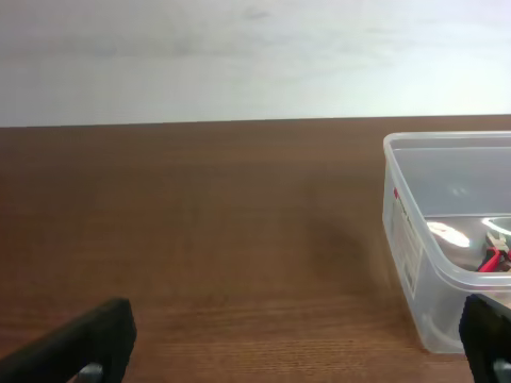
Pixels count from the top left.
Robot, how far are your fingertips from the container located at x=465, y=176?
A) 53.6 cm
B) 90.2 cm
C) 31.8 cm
C
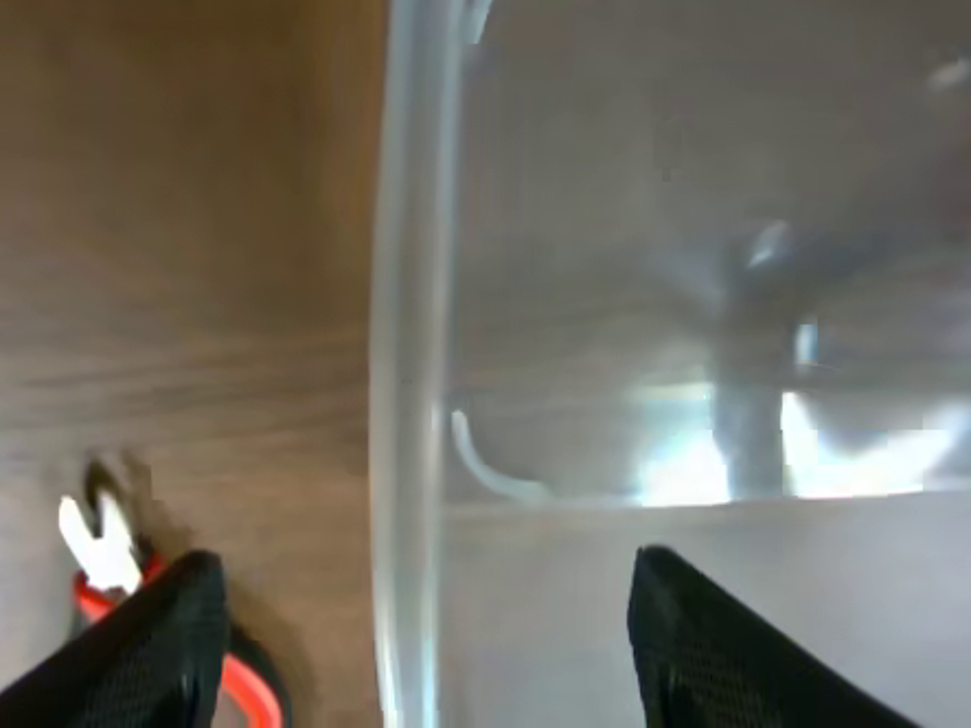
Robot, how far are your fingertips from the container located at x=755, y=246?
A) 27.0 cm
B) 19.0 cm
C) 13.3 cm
C
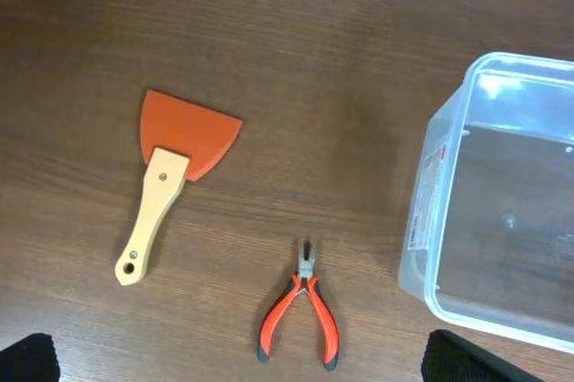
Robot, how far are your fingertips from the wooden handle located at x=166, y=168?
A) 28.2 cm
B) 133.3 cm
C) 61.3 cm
A
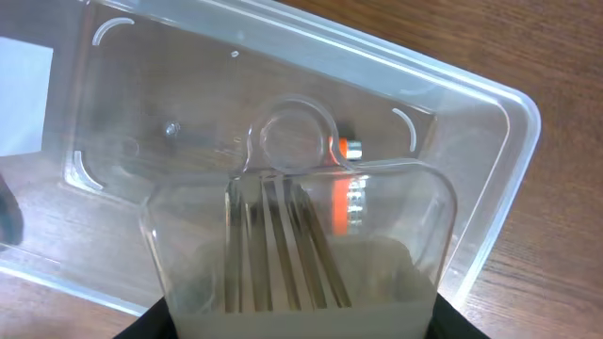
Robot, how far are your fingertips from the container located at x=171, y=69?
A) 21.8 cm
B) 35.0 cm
A
